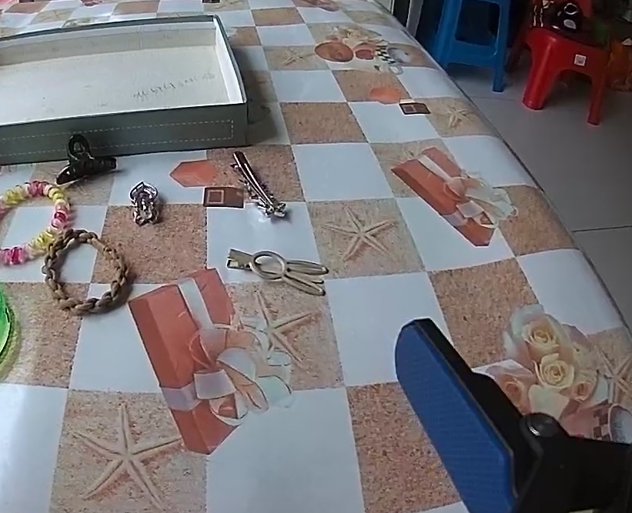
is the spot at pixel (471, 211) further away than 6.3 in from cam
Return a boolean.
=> True
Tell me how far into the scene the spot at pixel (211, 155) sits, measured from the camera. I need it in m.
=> That's 0.330 m.
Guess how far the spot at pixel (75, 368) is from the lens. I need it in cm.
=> Somewhere near 20.0 cm.
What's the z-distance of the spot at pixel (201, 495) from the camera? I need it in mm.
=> I'd estimate 173 mm.
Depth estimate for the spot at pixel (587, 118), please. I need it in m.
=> The spot at pixel (587, 118) sits about 1.764 m away.
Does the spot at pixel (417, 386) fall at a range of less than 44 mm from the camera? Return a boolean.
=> False
